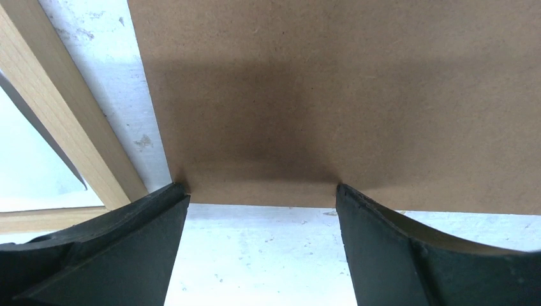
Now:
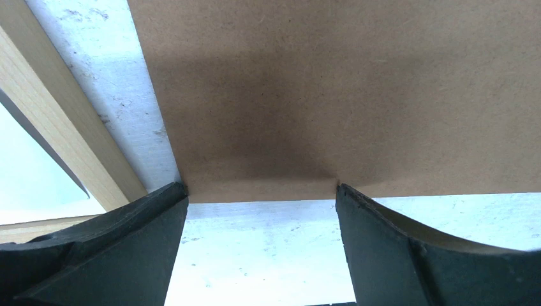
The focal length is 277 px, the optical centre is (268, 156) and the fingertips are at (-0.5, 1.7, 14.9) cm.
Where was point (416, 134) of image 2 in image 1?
[402, 150]
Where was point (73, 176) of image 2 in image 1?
[71, 166]
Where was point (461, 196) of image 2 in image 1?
[443, 213]
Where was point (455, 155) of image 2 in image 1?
[440, 172]
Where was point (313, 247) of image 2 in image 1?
[286, 259]
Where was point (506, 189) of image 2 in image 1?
[489, 209]
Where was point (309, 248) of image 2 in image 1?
[283, 260]
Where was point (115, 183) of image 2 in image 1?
[113, 175]
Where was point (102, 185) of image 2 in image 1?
[100, 177]
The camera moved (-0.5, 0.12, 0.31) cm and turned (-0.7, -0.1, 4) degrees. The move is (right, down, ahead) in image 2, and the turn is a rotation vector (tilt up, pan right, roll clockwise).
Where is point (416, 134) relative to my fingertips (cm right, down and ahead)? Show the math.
Same point in image 1: (402, 150)
Lens distortion: small
With the camera's turn undone = (402, 150) rotated by (0.7, 0.1, -4) degrees = (402, 137)
Shift in x = 402 − 416 = -14 px
Pixels from centre = 402 − 268 = 134 px
Depth = (focal length × move right − pixels from centre × move ahead) ÷ shift = (277 × (-0.5) − 134 × 0.31) ÷ (-14) = (-138.5 − 41.54) ÷ (-14) = -180.04 ÷ (-14) = 12.9 cm
Right of the camera = (x − centre x) × depth ÷ focal length = (416 − 268) × 12.9 ÷ 277 = 6.9 cm
Down from the camera = (y − centre y) × depth ÷ focal length = (134 − 156) × 12.9 ÷ 277 = -1.0 cm
From the fingertips = (right, down, depth) − fingertips = (6.9, -1.0, 12.9) − (-0.5, 1.7, 14.9) = (7.4, -2.7, -2.0) cm
Between the fingers? no
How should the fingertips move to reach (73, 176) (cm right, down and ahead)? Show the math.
Same point in image 1: (71, 166)
Lens distortion: small
With the camera's turn undone = (71, 166) rotated by (0.7, 0.1, -4) degrees = (73, 176)
Shift in x = 73 − 73 = 0 px, too small to triangulate
Depth ≈ 13.5 cm
Right of the camera ≈ -9.7 cm
Down from the camera ≈ 1.0 cm
From the fingertips = (right, down, depth) − fingertips = (-9.7, 1.0, 13.5) − (-0.5, 1.7, 14.9) = (-9.2, -0.7, -1.4) cm
Between the fingers? no
